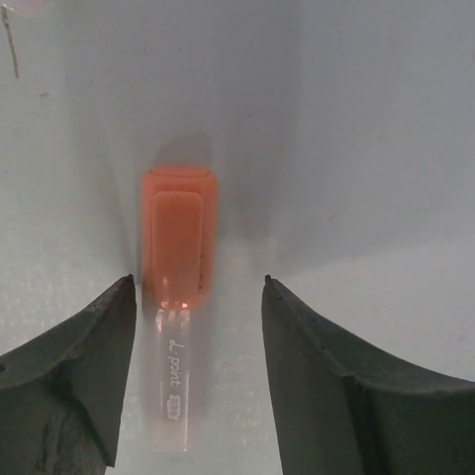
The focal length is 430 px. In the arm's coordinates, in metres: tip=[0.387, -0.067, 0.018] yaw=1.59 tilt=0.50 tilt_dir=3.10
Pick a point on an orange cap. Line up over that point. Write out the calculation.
Orange cap: pixel (176, 185)
Going straight down, the gripper lands at: (197, 286)
Error right in the image ≈ -0.006 m
Error up in the image ≈ 0.038 m
Image right, in the arm's axes = (cos(yaw), sin(yaw)) = (cos(1.59), sin(1.59)) = (-0.019, 1.000)
Image up, in the arm's axes = (-sin(yaw), cos(yaw)) = (-1.000, -0.019)
Move = error right * image right + error up * image up = -0.006 * (-0.019, 1.000) + 0.038 * (-1.000, -0.019) = (-0.038, -0.007) m
New position = tip + move = (0.387, -0.067) + (-0.038, -0.007) = (0.349, -0.074) m
Length of the move = sqrt((-0.038)^2 + (-0.007)^2) = 0.039 m
Lined up before moving (within 0.02 m)? 0.039 >= 0.02, so no
